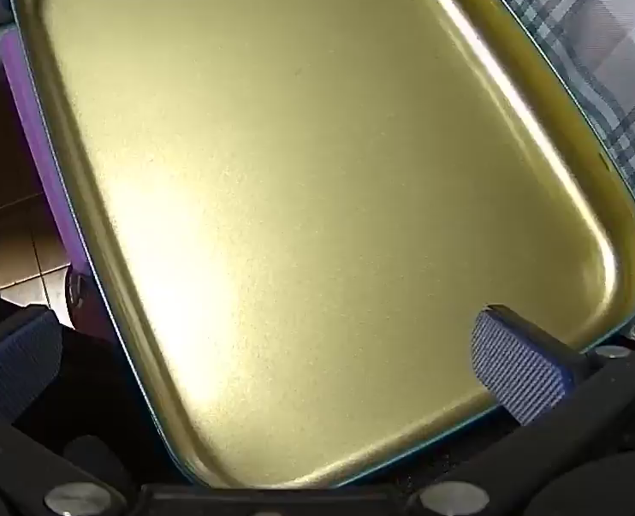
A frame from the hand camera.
Query: Has the surface at [237, 312] got more than 40 cm of space between it and the camera? (Y/N)
Result: N
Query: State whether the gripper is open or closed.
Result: The gripper is open, with its two fingers wide apart.
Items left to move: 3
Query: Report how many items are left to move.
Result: 3 items
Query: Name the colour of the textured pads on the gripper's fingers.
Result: The textured pads look blue-grey.
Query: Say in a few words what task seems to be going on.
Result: Possibly handling an empty tray
Query: Need the closer of the surface at [418, 65] and the surface at [526, 361] to the camera.
Result: the surface at [526, 361]
